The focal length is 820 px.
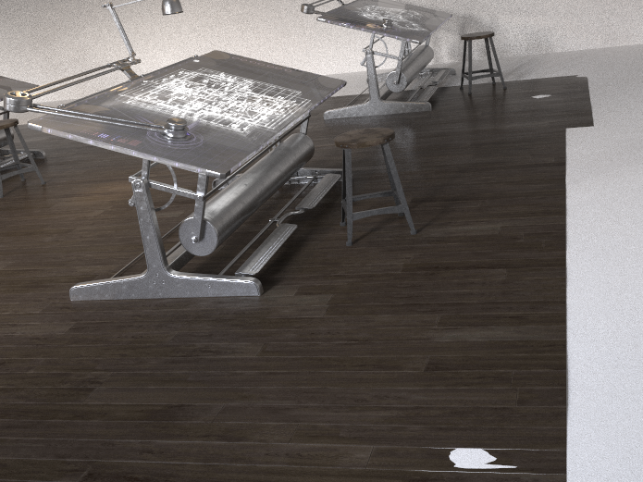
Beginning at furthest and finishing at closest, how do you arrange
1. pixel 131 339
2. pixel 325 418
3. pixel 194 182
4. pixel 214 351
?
pixel 194 182
pixel 131 339
pixel 214 351
pixel 325 418

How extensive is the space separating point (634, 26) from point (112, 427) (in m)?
7.74

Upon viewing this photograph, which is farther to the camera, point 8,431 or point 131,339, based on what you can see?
point 131,339

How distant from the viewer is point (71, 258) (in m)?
4.67

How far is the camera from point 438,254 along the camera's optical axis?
3.88 m

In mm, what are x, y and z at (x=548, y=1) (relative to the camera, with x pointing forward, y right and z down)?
(8845, 2525, -2668)

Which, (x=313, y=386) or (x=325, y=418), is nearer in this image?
(x=325, y=418)

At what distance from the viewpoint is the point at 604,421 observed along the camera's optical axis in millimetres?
2452

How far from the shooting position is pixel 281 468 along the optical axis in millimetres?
2502

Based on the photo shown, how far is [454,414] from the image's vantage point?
2619 mm

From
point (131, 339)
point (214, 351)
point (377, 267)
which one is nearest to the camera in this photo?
point (214, 351)

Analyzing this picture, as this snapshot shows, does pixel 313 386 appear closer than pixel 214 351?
Yes

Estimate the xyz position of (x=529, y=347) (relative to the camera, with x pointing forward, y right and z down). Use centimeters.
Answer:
(293, 75, 38)

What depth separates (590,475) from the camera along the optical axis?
224cm

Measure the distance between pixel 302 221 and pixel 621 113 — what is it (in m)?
2.80

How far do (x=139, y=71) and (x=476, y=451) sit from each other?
29.6 feet

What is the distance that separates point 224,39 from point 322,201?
5.70m

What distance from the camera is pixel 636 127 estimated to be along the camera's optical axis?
18.1 ft

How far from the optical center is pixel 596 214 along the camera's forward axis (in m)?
4.07

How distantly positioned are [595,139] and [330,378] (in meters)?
3.25

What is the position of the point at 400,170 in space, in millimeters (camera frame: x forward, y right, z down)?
(5350, 518, -462)

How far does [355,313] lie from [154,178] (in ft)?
10.4

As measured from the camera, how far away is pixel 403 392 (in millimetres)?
2788
